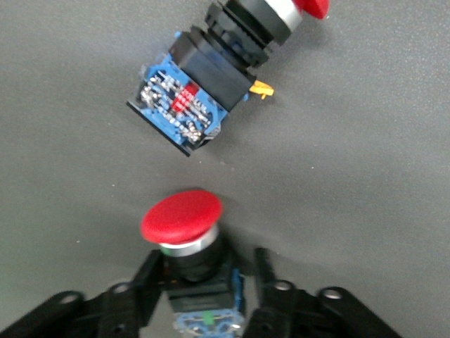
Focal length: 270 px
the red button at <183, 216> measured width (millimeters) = 38
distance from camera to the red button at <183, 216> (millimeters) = 126
